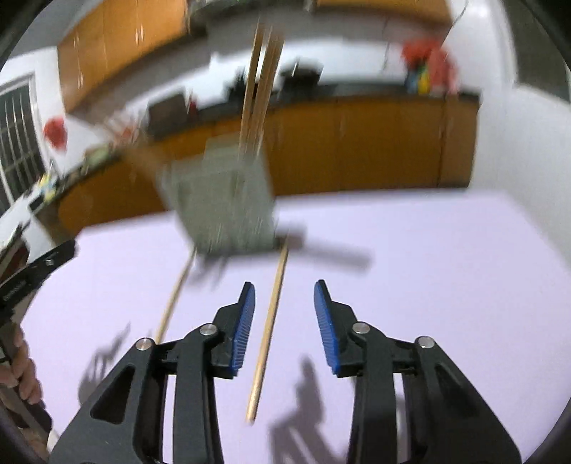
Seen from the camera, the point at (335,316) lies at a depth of 8.9 cm.
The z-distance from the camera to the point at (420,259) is 25.3 cm.
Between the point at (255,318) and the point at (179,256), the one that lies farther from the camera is the point at (179,256).
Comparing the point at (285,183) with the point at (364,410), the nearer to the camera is the point at (364,410).
